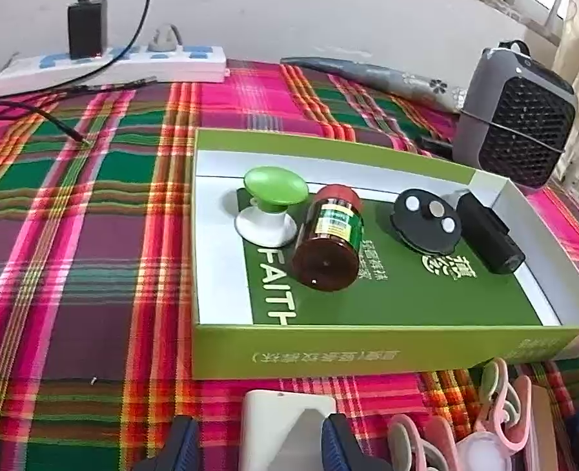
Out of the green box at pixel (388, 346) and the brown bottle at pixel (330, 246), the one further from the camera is the brown bottle.
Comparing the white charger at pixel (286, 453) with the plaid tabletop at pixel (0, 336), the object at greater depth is the plaid tabletop.
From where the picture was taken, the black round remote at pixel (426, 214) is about 9.2 in away.
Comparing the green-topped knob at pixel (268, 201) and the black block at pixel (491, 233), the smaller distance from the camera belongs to the green-topped knob.
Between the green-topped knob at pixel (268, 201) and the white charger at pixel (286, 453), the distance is 4.5 in.
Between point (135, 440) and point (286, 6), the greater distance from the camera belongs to point (286, 6).
